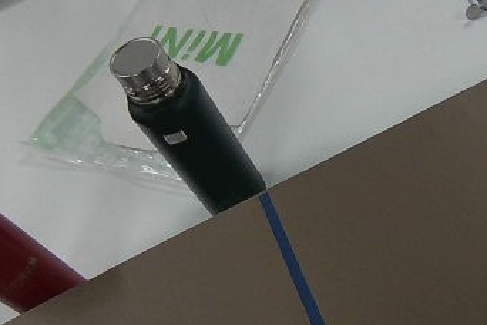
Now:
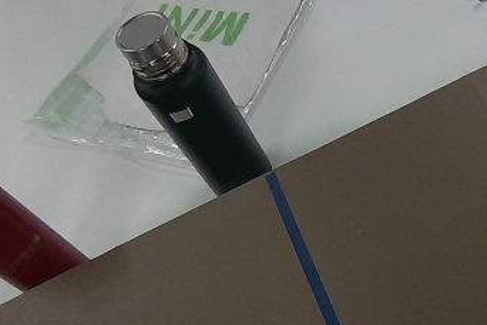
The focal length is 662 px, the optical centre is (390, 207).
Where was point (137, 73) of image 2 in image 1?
[131, 97]
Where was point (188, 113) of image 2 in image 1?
[182, 135]
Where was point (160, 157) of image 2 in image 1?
[155, 177]
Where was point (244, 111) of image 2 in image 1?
[238, 131]
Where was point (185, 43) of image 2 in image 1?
[178, 67]
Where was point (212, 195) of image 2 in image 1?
[207, 215]
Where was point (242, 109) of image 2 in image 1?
[236, 128]
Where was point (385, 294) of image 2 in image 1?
[377, 312]
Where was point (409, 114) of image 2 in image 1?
[400, 134]
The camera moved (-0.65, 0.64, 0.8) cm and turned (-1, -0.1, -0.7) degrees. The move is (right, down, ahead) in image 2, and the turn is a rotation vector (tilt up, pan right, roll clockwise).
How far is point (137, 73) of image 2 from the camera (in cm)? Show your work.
Same point in image 1: (131, 97)
Lens distortion: small
Corrected for the turn = (131, 97) rotated by (1, 0.1, 0.7) degrees = (133, 82)
Shift in y = 82 - 73 = 9 px, too small to triangulate
Depth by eye ≈ 57.3 cm
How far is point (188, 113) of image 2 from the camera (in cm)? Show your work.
Same point in image 1: (182, 135)
Lens distortion: small
Corrected for the turn = (182, 135) rotated by (1, 0.1, 0.7) degrees = (184, 121)
Shift in y = 121 - 113 = 8 px, too small to triangulate
Depth by eye ≈ 59.6 cm
